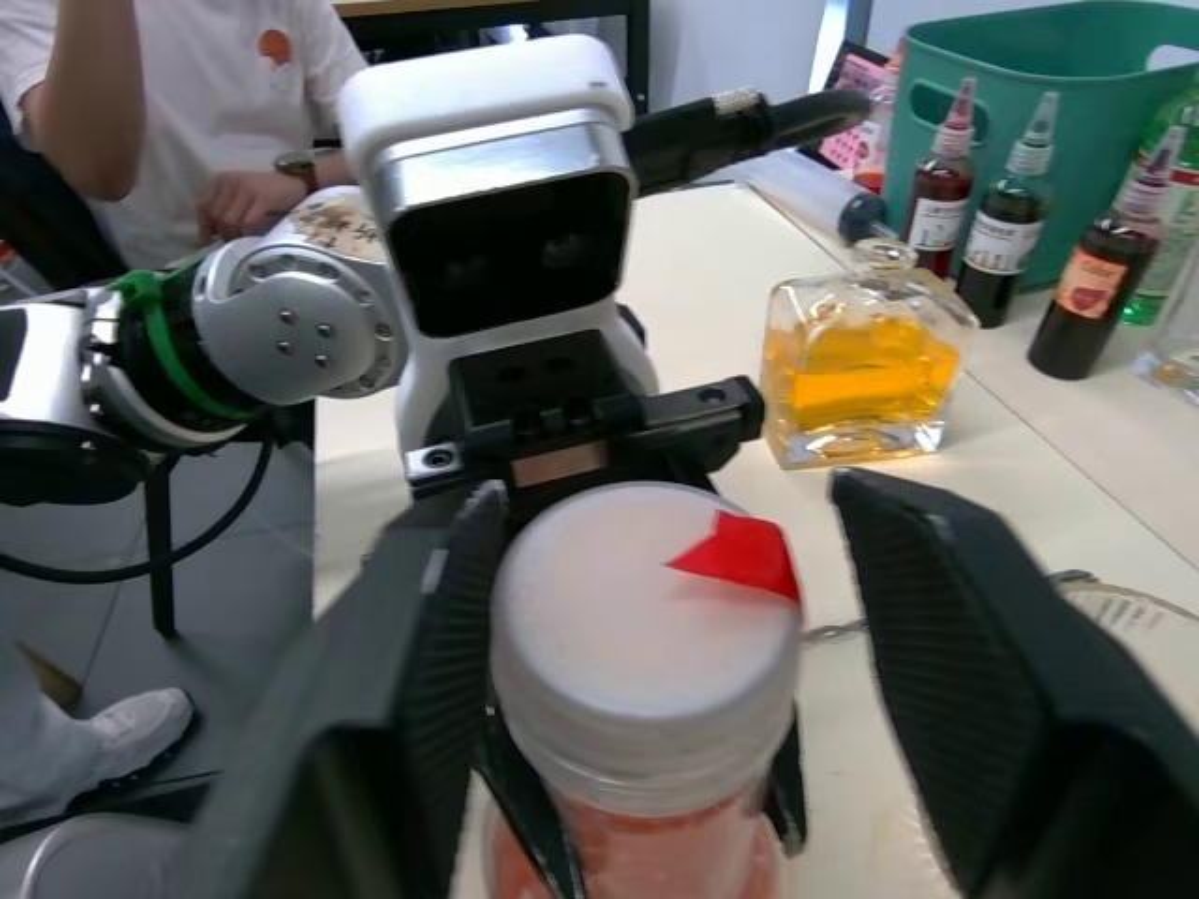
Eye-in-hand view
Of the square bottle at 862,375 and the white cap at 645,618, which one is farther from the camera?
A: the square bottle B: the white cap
A
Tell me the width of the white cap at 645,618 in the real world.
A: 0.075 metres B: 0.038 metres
B
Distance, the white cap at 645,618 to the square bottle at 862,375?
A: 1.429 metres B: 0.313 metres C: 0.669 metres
B
